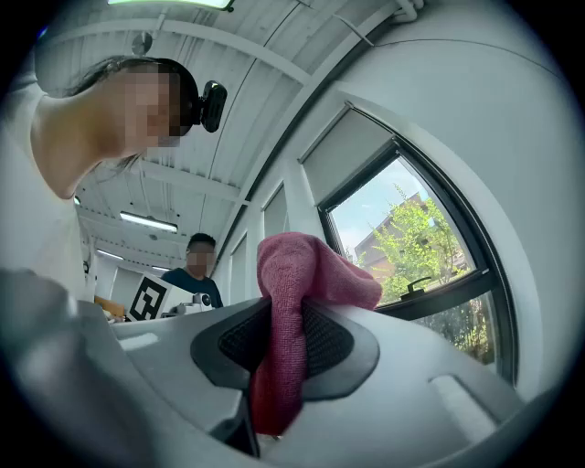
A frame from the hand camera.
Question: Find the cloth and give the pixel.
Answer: (x=295, y=273)

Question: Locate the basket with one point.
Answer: not in view

